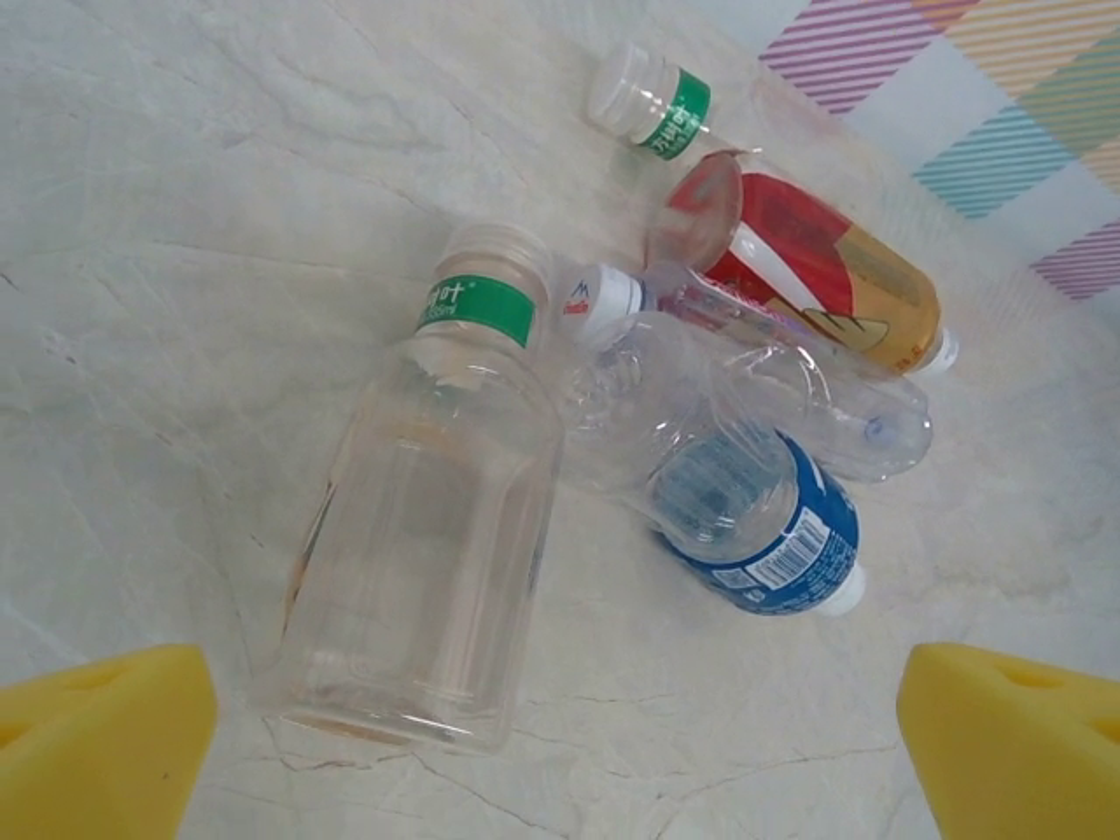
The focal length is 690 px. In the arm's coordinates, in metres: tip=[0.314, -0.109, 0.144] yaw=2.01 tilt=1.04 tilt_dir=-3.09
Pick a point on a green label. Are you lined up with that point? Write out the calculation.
Green label: at (690, 105)
Where the gripper would land, going straight down: (376, 716)
Offset right in the picture ≈ 0.122 m
Offset up in the picture ≈ 0.269 m
Picture right, in the arm's axes = (cos(yaw), sin(yaw)) = (cos(2.01), sin(2.01)) = (-0.425, 0.905)
Picture up, in the arm's axes = (-sin(yaw), cos(yaw)) = (-0.905, -0.425)
Move = offset right × picture right + offset up × picture up = 0.122 × (-0.425, 0.905) + 0.269 × (-0.905, -0.425) = (-0.295, -0.004) m
Target = tip + move = (0.314, -0.109) + (-0.295, -0.004) = (0.019, -0.113) m
Length of the move = √((-0.295)² + (-0.004)²) = 0.295 m
Lined up (within 0.02 m)? 0.295 ≥ 0.02, so no
